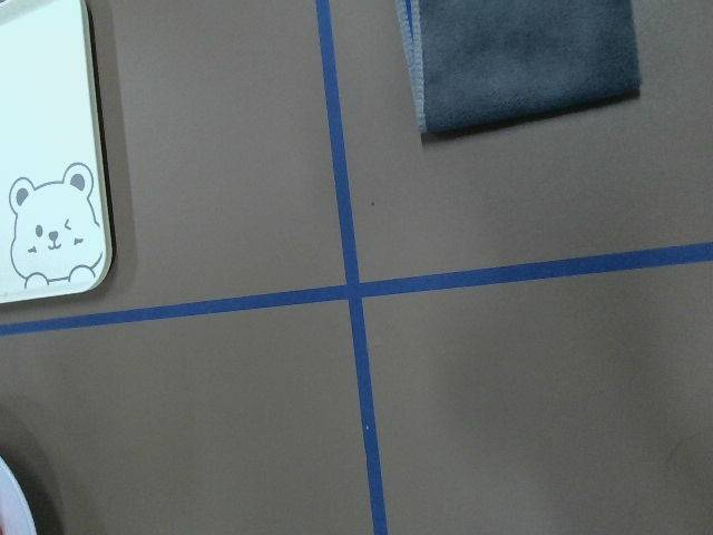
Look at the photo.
estimated depth of point column 445, row 498 (millimetres): 330
nearest to cam (point column 304, row 86|point column 587, row 59): point column 587, row 59
point column 194, row 408 depth value (millimetres): 402
range point column 587, row 59 to point column 618, row 67 (millimetres): 17
